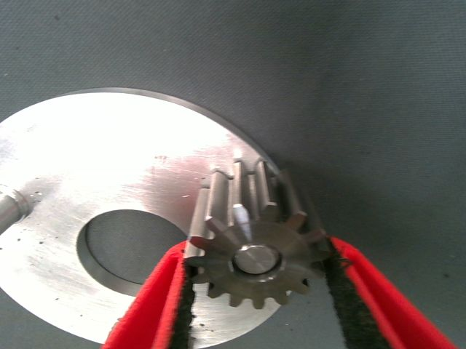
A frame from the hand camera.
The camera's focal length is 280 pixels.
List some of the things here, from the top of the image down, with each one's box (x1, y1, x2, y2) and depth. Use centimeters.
- round metal plate: [0, 89, 278, 348], 10.1 cm
- metal cylindrical pin: [0, 186, 30, 233], 10.8 cm
- metal cylindrical pin: [234, 245, 280, 275], 8.2 cm

